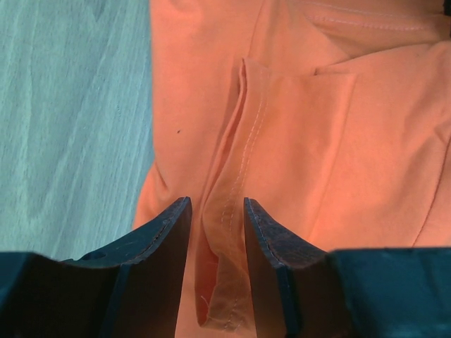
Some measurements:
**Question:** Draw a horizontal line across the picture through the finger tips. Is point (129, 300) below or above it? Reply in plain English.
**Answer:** In the picture, point (129, 300) is below the finger tips.

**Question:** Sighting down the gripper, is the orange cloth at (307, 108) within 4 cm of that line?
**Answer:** Nope.

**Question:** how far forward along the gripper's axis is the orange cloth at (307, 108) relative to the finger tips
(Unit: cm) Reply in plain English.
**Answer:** Close to 5.0 cm.

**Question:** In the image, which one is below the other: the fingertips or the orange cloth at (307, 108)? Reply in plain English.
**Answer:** The fingertips appear below the orange cloth at (307, 108) in the image.

